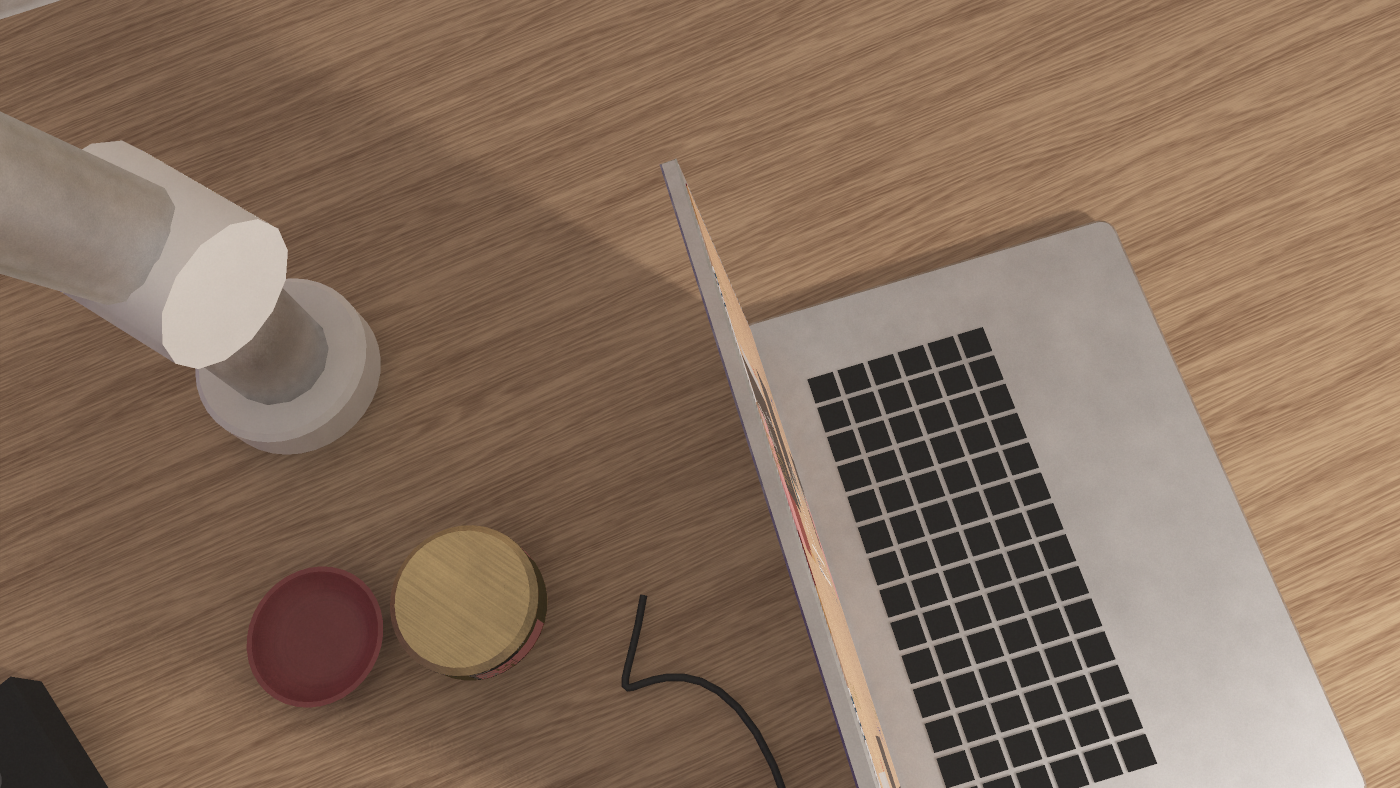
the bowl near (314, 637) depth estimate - 70.4 cm
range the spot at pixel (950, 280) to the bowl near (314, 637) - 43.7 cm
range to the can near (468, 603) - 67.2 cm
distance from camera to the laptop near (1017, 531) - 68.5 cm
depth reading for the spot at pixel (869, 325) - 73.3 cm
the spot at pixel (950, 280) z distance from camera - 73.8 cm
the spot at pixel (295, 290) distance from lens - 74.3 cm
